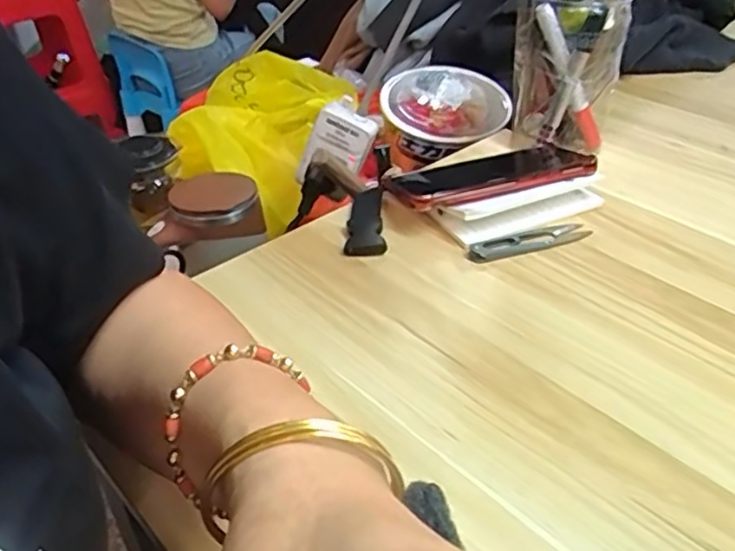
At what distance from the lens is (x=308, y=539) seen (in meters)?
0.152

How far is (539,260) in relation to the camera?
19.88 inches

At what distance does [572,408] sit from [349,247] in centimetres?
21.1

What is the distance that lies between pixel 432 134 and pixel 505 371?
38.5 cm

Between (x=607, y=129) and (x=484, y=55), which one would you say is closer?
(x=607, y=129)

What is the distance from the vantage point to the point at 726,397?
15.58 inches

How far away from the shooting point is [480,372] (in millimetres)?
415

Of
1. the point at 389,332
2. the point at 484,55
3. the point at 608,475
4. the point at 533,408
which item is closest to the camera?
the point at 608,475

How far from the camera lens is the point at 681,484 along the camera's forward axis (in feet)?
1.146

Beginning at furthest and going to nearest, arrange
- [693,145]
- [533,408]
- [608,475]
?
[693,145] → [533,408] → [608,475]

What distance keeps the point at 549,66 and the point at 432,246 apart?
20.9cm

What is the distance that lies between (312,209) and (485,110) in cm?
24.0

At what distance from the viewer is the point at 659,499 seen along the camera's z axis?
342mm

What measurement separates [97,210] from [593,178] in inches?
16.49

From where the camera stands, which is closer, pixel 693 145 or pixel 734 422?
pixel 734 422

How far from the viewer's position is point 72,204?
262 mm

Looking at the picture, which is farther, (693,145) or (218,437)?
(693,145)

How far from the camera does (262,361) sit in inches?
10.13

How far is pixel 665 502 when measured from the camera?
0.341 m

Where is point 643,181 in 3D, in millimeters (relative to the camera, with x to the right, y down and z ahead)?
(246, -84, 599)

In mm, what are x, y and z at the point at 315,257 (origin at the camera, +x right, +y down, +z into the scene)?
(-40, -14, 514)

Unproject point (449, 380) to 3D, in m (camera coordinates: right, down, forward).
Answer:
(0.050, 0.064, 0.410)

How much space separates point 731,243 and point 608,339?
0.168m
